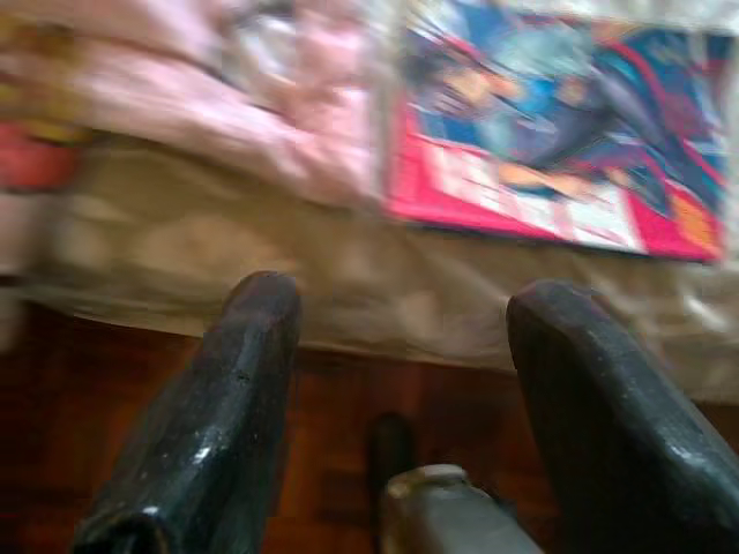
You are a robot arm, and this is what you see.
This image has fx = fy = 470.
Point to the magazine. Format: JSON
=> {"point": [554, 128]}
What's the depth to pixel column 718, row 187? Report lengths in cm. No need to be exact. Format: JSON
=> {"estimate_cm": 30}
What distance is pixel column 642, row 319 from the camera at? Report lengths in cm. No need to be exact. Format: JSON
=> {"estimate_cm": 32}
